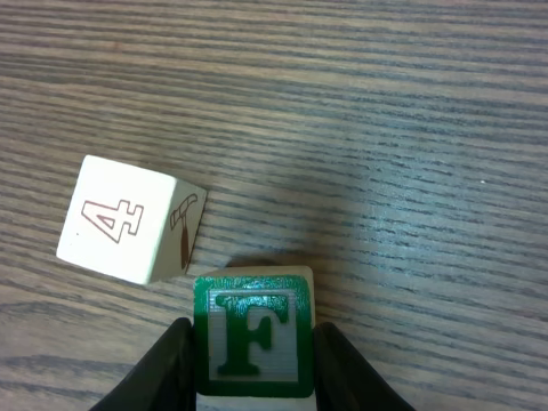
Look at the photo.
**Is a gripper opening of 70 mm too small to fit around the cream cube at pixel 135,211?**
no

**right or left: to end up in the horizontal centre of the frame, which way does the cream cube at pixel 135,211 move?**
right

